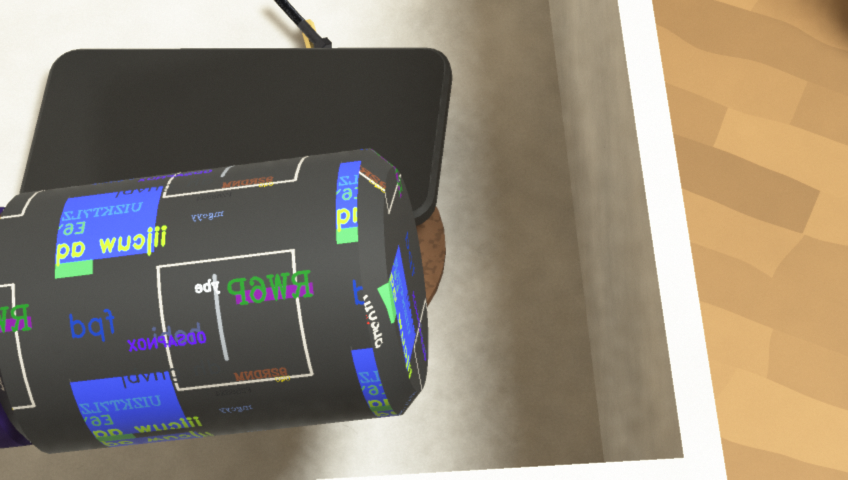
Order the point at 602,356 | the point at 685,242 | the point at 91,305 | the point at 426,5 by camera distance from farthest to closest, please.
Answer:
the point at 426,5 > the point at 602,356 > the point at 91,305 > the point at 685,242

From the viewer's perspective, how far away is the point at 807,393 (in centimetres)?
69.2

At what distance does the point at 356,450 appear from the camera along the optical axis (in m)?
0.679

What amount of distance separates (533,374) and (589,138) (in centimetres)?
8.5

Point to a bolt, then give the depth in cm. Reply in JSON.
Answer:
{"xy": [303, 25], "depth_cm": 76.3}

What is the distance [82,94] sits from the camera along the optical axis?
2.452ft

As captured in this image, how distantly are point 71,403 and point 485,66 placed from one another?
25.9 cm

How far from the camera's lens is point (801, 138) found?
75.2 cm

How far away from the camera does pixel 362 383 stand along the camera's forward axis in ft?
1.827

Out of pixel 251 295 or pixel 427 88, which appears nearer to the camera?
pixel 251 295

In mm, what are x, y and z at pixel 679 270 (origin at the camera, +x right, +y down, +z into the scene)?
(64, 8, 517)

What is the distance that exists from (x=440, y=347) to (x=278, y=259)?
15.9 cm

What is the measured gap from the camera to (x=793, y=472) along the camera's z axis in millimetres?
676

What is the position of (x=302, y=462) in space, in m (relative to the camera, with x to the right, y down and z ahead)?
(-0.040, 0.073, 0.677)

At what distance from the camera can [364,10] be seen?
78.5 cm

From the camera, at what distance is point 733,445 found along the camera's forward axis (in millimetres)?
682

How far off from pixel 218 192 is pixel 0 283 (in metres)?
0.064

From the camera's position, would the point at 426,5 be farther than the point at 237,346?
Yes
